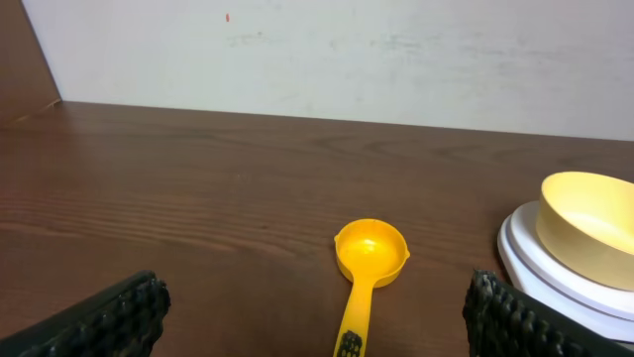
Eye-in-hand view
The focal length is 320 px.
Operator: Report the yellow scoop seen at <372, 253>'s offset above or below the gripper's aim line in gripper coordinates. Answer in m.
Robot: The TCP, moving up or down in gripper coordinates to center on the yellow scoop seen at <372, 253>, needs to go 0.130 m down.
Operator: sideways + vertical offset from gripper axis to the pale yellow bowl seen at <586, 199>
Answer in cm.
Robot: The gripper should go 26.3 cm to the right and 8.4 cm down.
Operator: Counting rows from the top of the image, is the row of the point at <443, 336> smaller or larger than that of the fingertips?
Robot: The row number is larger for the point at <443, 336>.
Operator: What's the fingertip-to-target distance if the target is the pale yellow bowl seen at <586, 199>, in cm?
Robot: roughly 34.2 cm
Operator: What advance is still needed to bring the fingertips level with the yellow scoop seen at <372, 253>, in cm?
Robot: The yellow scoop seen at <372, 253>: 17.8 cm.
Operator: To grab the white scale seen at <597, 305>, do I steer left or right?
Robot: Right for the white scale seen at <597, 305>.
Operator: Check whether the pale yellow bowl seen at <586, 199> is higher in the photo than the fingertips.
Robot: Yes.
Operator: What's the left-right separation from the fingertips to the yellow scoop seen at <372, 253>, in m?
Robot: Roughly 0.052 m to the right.
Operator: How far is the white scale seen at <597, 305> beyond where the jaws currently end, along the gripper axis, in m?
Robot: Approx. 0.110 m.
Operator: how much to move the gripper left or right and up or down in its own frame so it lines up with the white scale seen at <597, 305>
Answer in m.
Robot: Aligning the claw with the white scale seen at <597, 305> in the tool frame takes 0.219 m to the right and 0.127 m down.
